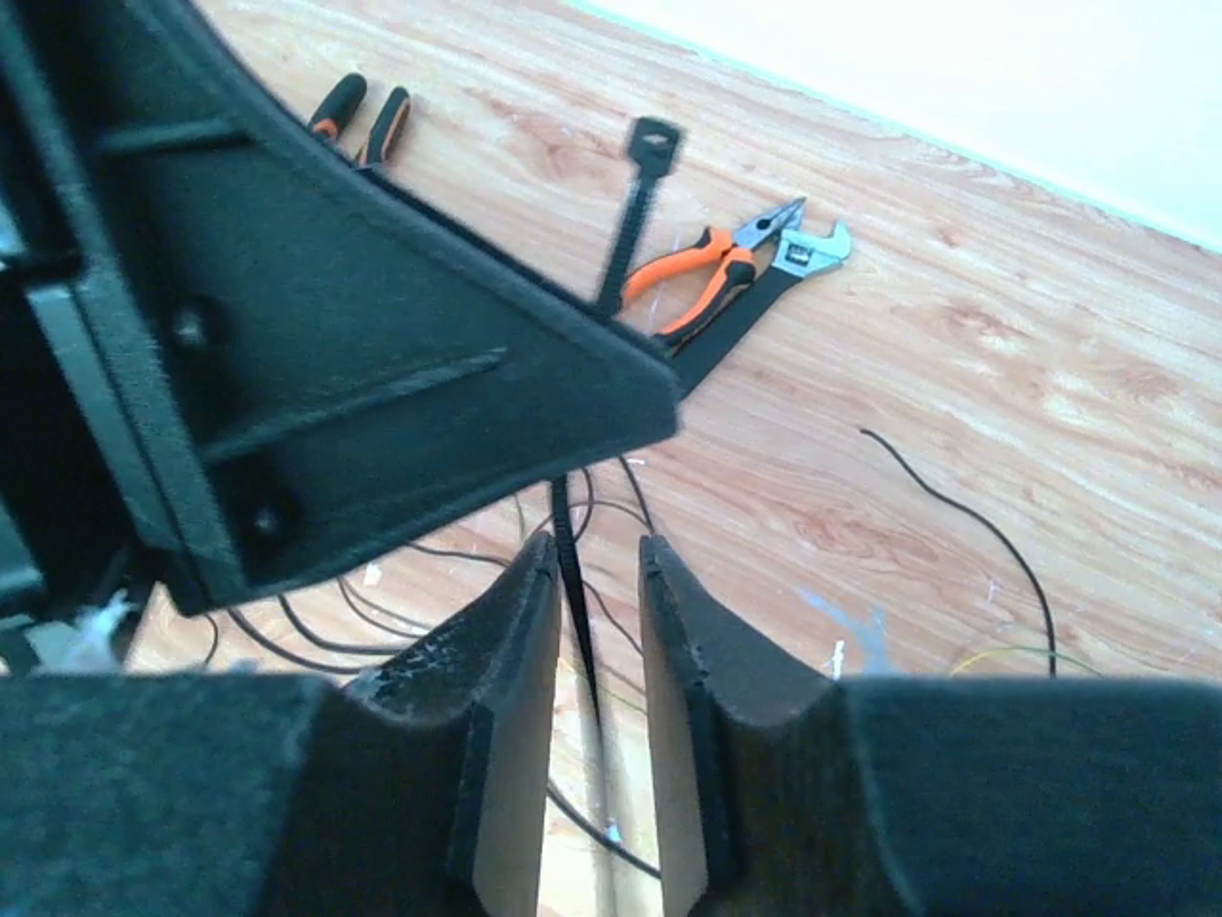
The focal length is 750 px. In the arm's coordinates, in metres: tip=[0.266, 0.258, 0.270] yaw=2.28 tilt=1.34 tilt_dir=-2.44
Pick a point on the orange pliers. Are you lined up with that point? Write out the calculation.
Orange pliers: at (728, 249)
Spot straight below the gripper: (572, 719)
Error right in the picture ~ 0.096 m
Error up in the picture ~ 0.288 m
Picture right, in the arm's axes = (cos(yaw), sin(yaw)) = (cos(2.28), sin(2.28)) = (-0.651, 0.759)
Picture up, in the arm's axes = (-sin(yaw), cos(yaw)) = (-0.759, -0.651)
Move = error right * picture right + error up * picture up = 0.096 * (-0.651, 0.759) + 0.288 * (-0.759, -0.651) = (-0.281, -0.115) m
Target = tip + move = (0.266, 0.258) + (-0.281, -0.115) = (-0.015, 0.143) m
Length of the move = sqrt((-0.281)**2 + (-0.115)**2) = 0.304 m
Lined up (within 0.02 m)? 0.304 >= 0.02, so no
